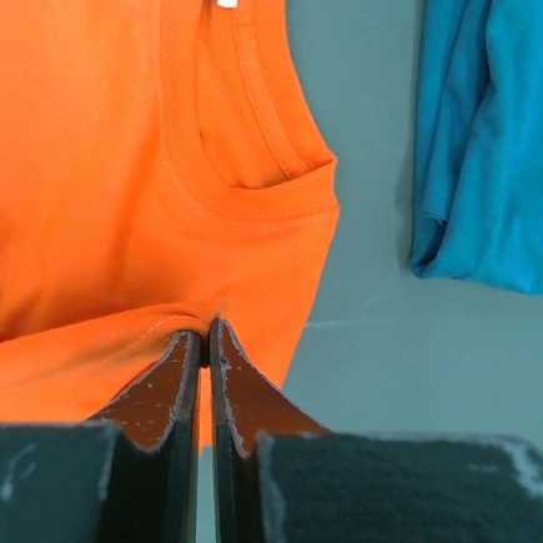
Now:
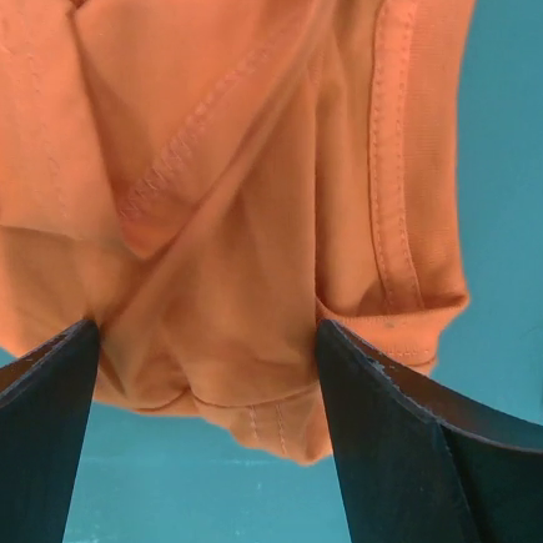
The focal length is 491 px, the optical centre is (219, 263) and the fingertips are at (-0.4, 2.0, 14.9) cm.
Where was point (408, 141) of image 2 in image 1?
[269, 85]
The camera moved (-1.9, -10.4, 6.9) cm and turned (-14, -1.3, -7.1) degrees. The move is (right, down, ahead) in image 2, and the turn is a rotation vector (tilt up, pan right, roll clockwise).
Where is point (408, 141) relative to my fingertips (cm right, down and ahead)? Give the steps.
In image 1: (269, 85)
Lens distortion: small
Without the rotation = (269, 85) rotated by (14, 1.3, 7.1) degrees = (320, -58)
Disparity in y = -58 − 141 = -199 px
Pixels from centre = -58 − 263 = -321 px
Depth = (focal length × move down − pixels from centre × move ahead) ÷ disparity = (491 × (-10.4) − (-321) × 6.9) ÷ (-199) = (-5106.4 − (-2214.9)) ÷ (-199) = -2891.5 ÷ (-199) = 14.5 cm
Right of the camera = (x − centre x) × depth ÷ focal length = (408 − 219) × 14.5 ÷ 491 = 5.6 cm
Down from the camera = (y − centre y) × depth ÷ focal length = (141 − 263) × 14.5 ÷ 491 = -3.6 cm
Offset = (right, down, depth) − fingertips = (5.6, -3.6, 14.5) − (-0.4, 2.0, 14.9) = (6.0, -5.6, -0.4) cm
Between the fingers? no
